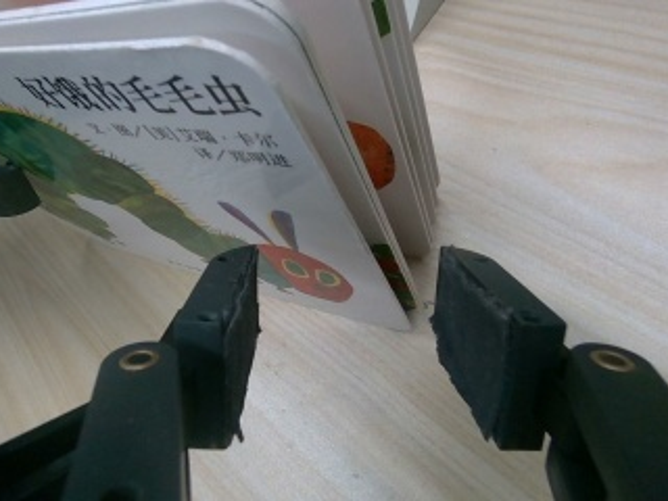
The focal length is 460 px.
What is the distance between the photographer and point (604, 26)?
0.185 m

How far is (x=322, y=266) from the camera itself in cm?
13.5

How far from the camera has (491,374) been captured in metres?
0.078

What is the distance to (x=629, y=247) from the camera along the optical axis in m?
0.151

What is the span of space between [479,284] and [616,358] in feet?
0.076

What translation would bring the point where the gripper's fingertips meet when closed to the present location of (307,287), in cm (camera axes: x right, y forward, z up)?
(-1.2, 4.5, -0.6)

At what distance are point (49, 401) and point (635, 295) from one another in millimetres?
237

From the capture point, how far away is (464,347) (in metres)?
0.089

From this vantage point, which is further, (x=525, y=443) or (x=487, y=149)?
(x=487, y=149)

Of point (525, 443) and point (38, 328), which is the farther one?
point (38, 328)

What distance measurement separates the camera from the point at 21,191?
6.04 inches

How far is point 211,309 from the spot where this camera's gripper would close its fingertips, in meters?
0.048

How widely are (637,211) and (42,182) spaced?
0.216 metres

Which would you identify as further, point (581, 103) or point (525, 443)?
point (581, 103)

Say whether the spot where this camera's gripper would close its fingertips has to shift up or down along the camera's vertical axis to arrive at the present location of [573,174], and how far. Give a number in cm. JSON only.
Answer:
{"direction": "up", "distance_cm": 3.4}

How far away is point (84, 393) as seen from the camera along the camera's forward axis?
19.5cm

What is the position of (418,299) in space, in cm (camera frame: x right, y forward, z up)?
(3.0, 16.3, -1.7)

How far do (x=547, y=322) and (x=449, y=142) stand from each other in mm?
128

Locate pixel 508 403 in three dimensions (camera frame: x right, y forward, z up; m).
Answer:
(0.028, 0.075, -0.025)

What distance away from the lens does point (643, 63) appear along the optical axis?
0.570 ft

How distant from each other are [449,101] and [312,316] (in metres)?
0.107

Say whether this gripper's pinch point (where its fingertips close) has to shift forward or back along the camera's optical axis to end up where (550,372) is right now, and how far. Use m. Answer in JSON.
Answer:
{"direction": "back", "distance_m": 0.039}

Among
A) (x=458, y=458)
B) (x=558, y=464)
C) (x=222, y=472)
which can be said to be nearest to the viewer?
(x=558, y=464)

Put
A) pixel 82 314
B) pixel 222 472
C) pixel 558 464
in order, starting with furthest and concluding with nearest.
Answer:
pixel 82 314
pixel 222 472
pixel 558 464

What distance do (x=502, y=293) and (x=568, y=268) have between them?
89mm

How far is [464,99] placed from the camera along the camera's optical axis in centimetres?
19.3

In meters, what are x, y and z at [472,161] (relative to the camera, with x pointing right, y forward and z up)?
(0.054, 0.180, 0.035)
